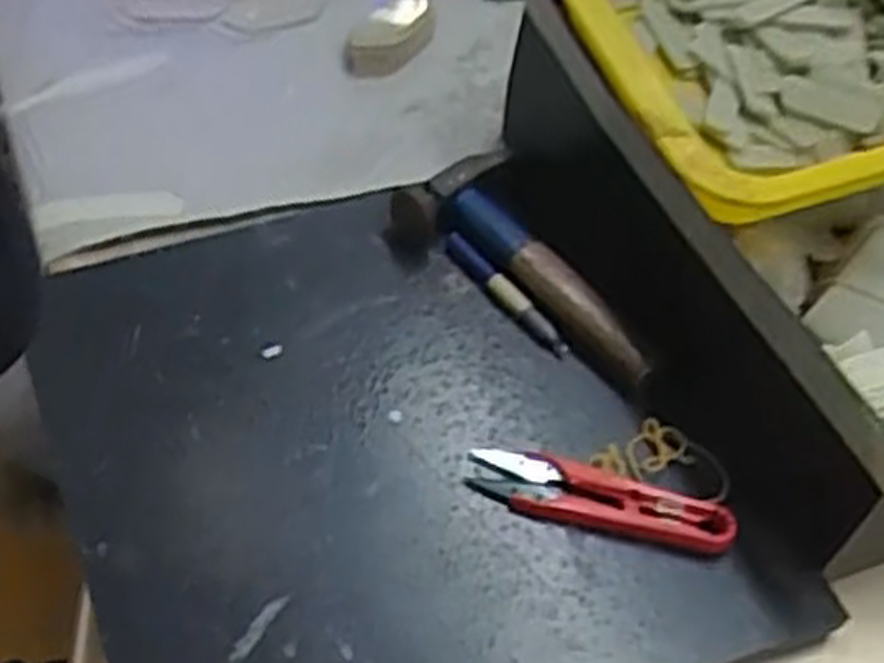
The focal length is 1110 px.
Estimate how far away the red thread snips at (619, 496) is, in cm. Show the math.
Opposite edges: (471, 479), (736, 537)
Physical size across the line of sight ≈ 12.2 cm
Size in the image = √((736 − 471)² + (537 − 479)²) = 271 px
Depth = focal length × physical size / size in the image = 1110 × 12.2 / 271 = 50.0 cm
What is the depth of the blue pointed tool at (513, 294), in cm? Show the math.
Opposite edges: (446, 235), (565, 355)
Physical size across the line of sight ≈ 8.6 cm
Size in the image = √((565 − 446)² + (355 − 235)²) = 169 px
Depth = focal length × physical size / size in the image = 1110 × 8.6 / 169 = 56.5 cm
